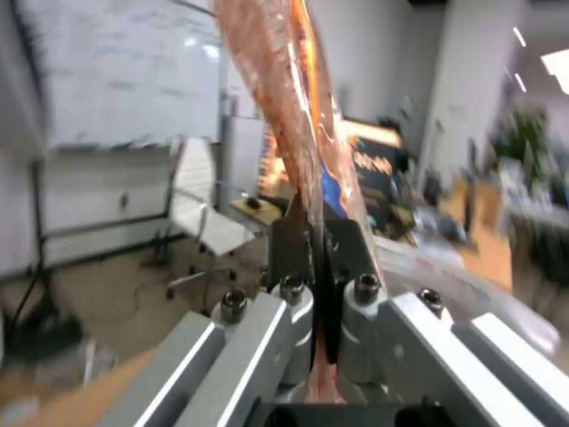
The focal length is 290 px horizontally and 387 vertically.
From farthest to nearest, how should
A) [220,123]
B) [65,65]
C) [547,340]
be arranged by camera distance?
[220,123]
[65,65]
[547,340]

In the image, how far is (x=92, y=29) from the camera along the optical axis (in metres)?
2.231

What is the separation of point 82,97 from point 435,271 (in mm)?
2701

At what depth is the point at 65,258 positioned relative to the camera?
99.19 inches

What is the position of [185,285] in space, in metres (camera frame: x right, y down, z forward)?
(-0.915, 0.500, 2.672)

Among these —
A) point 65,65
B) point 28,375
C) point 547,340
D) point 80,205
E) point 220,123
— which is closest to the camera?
point 547,340

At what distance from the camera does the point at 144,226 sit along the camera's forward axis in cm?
303.6

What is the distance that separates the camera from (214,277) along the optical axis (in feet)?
9.080

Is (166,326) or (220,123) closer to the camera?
(166,326)

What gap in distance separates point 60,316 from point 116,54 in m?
1.589

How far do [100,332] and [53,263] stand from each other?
0.875 m

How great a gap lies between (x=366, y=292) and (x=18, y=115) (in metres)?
1.559

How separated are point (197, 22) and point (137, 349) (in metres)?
2.335

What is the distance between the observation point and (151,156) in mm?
2972

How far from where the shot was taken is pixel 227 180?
3.612 metres

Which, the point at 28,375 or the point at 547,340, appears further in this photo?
the point at 28,375

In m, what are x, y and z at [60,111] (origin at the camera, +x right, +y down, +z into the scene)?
(-1.684, -0.576, 2.152)

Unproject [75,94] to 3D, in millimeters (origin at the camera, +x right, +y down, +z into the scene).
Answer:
(-1616, -689, 2216)

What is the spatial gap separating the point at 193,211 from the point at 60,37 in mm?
1331

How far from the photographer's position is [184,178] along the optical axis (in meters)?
2.417

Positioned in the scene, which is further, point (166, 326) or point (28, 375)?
point (166, 326)

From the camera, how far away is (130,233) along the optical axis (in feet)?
9.622

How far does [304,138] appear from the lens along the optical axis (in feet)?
0.431
